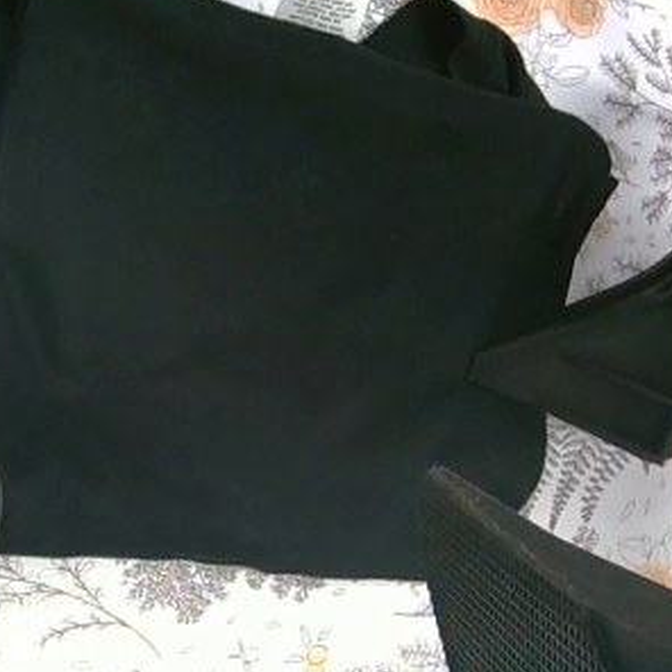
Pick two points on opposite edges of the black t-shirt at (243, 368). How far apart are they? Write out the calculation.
Physical size ≈ 20.5 cm
Endpoints: (229, 565), (269, 19)
Size in pixels = sqrt((269 - 229)^2 + (565 - 19)^2) = 547 px
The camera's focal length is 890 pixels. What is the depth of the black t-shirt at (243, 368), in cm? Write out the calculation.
Distance = focal length * physical size / size in pixels = 890 * 20.5 / 547 = 33.4 cm
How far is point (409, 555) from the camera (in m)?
0.382
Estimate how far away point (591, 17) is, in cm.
39.6
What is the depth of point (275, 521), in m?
0.354
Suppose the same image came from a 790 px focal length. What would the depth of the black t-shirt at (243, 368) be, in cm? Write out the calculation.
Distance = focal length * physical size / size in pixels = 790 * 20.5 / 547 = 29.6 cm
